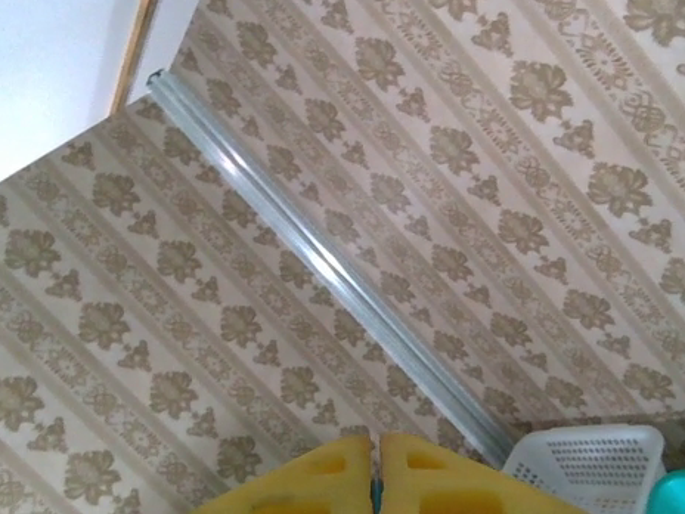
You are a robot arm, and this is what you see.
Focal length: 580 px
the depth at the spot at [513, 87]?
589 mm
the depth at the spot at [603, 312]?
712 mm
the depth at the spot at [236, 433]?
853 mm
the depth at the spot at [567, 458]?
889 mm
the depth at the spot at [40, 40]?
608 mm
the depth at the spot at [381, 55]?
664 mm
